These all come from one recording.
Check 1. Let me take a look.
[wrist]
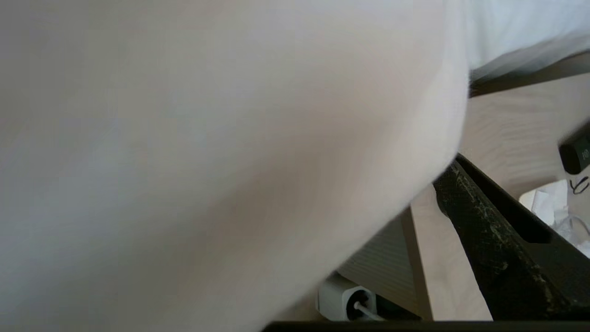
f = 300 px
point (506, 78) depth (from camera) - 0.423 m
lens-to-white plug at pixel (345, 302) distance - 0.730 m
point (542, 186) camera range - 0.421 m
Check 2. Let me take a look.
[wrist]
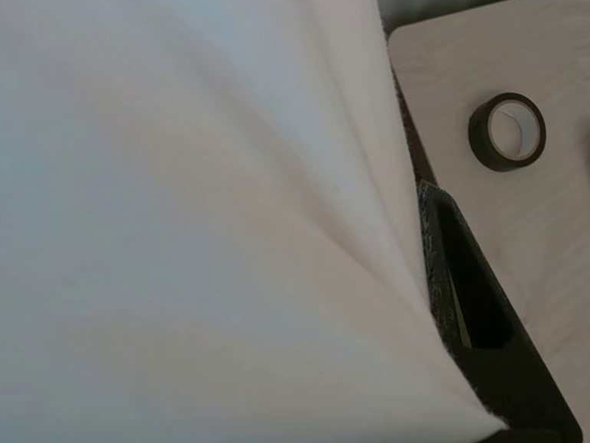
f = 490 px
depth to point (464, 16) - 0.371 m
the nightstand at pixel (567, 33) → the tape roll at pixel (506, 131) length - 0.127 m
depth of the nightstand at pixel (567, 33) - 0.395 m
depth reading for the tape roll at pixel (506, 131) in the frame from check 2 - 0.353 m
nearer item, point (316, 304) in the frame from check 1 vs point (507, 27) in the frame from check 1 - point (507, 27) in the frame from check 1
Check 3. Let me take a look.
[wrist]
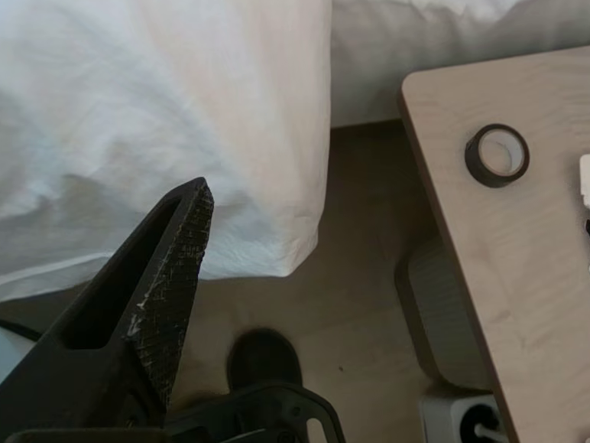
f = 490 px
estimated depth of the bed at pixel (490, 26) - 0.457 m
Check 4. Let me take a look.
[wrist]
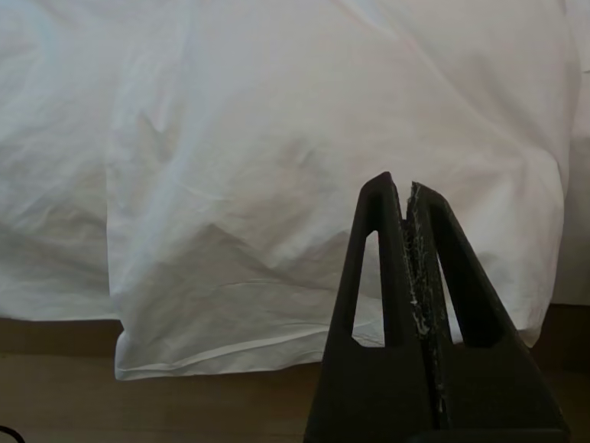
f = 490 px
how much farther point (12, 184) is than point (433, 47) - 0.092 m
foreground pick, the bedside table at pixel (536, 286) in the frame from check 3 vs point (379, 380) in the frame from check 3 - the bedside table at pixel (536, 286) in the frame from check 3
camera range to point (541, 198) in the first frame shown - 0.380 m
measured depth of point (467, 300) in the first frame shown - 0.339 m
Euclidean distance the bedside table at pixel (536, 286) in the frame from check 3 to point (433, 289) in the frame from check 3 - 0.351 m
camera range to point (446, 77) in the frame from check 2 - 0.361 m
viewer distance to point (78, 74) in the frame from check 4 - 0.476 m
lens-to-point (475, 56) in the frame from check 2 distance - 0.369 m
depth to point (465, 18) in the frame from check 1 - 0.280 m
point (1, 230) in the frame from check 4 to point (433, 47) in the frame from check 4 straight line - 0.422 m
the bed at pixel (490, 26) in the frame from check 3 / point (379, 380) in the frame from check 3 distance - 0.652 m
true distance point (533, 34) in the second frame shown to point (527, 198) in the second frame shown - 0.139 m
